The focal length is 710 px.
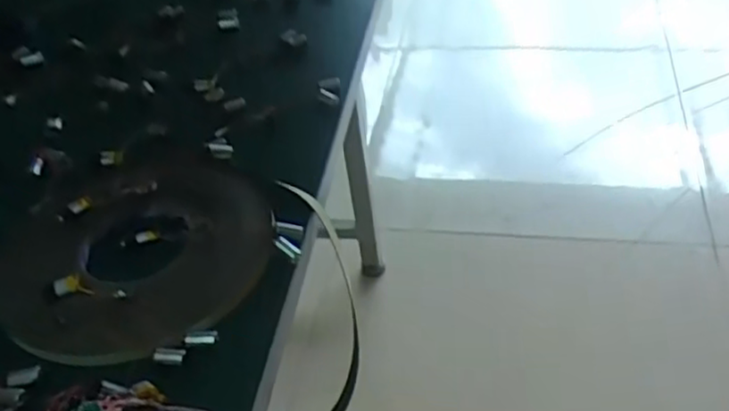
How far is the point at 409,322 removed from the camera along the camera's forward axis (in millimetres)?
1625

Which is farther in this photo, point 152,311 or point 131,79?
point 131,79

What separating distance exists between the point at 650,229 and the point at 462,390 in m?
0.59

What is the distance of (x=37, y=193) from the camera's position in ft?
1.89

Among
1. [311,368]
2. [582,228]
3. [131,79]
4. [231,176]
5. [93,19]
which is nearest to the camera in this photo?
[231,176]

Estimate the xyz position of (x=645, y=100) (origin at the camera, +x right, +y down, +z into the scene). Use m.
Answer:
(0.961, -0.359, 2.365)

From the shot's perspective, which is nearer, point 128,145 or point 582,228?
point 128,145

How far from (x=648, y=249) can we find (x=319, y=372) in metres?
0.71

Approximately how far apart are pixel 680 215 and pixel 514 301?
40.1 centimetres

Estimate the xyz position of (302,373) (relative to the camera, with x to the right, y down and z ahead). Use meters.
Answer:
(-0.111, 0.305, 1.282)

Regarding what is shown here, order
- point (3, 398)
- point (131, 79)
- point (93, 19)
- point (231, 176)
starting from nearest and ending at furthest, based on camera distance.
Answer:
1. point (3, 398)
2. point (231, 176)
3. point (131, 79)
4. point (93, 19)

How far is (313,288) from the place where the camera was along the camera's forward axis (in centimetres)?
122.7

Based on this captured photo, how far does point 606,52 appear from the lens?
2.03m

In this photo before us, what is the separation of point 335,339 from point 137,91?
0.71 m

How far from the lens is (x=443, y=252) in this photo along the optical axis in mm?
1526

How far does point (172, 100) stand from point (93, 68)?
121 mm

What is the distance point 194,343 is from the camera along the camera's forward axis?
0.44 meters

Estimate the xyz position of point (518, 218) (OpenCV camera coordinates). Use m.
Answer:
(0.330, 0.028, 1.490)

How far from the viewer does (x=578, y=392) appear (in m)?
1.64

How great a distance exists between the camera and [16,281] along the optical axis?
497mm

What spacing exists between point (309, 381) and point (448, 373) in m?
0.49

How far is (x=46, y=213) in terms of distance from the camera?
552 mm

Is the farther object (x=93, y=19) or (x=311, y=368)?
(x=311, y=368)
